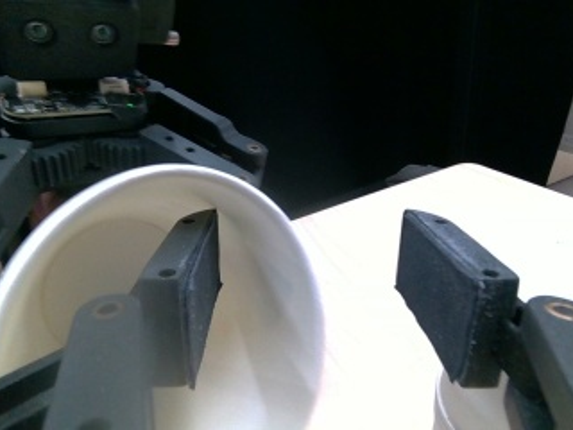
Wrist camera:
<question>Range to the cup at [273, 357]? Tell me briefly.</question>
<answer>Roughly 123 mm from the viewpoint.</answer>
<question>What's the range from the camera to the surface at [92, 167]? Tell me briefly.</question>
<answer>About 146 mm from the camera.</answer>
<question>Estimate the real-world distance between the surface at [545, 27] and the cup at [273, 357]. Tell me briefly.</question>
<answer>My estimate is 1322 mm.</answer>
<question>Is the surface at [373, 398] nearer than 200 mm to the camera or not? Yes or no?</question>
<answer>no</answer>
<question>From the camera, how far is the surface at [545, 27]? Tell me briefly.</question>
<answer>Roughly 1083 mm.</answer>
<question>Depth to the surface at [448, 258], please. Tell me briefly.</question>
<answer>Looks like 75 mm.</answer>
